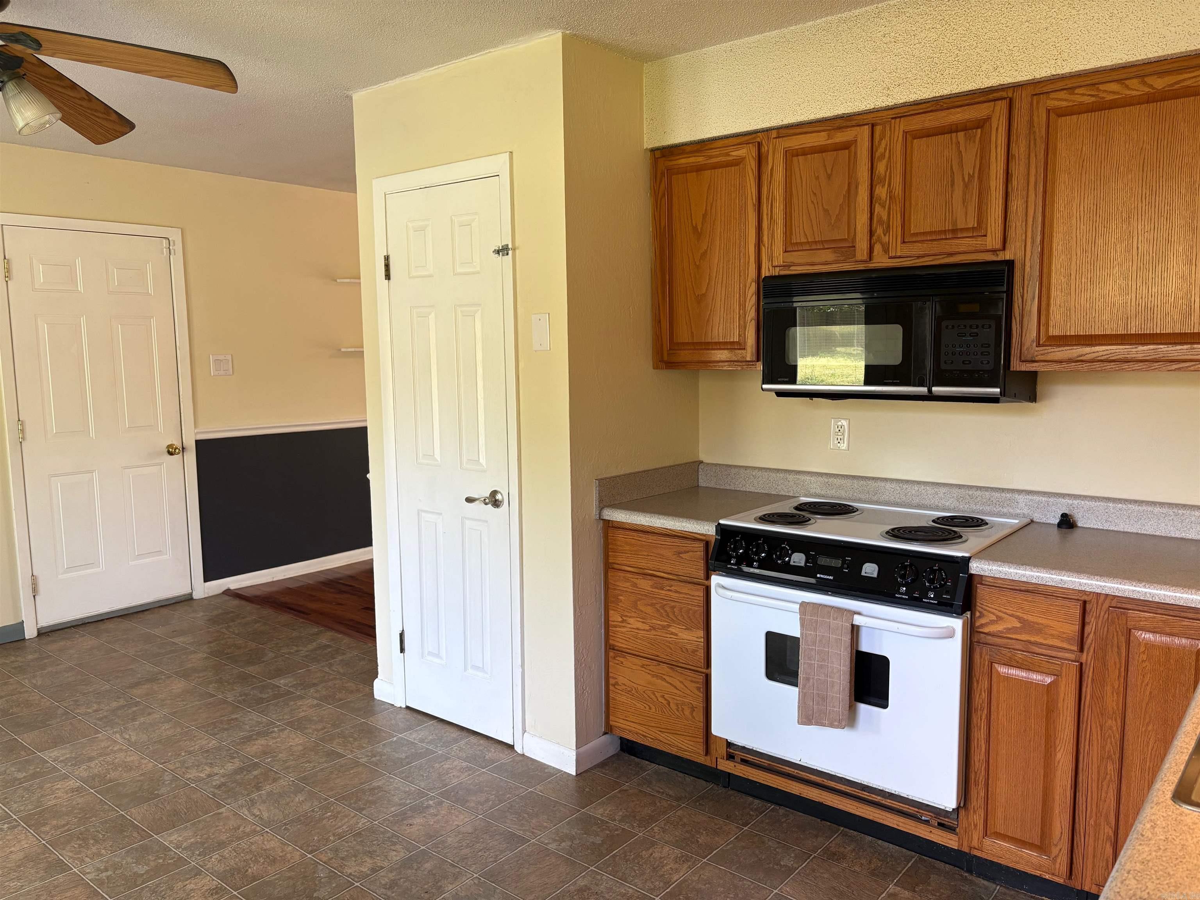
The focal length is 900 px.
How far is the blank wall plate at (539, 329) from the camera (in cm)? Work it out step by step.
Endpoints: (540, 313), (541, 351)
True size ≈ 12.8 cm
Apparent size = √((541 − 540)² + (351 − 313)²) = 38 px
Depth = focal length × true size ÷ apparent size = 900 × 12.8 ÷ 38 = 303.2 cm
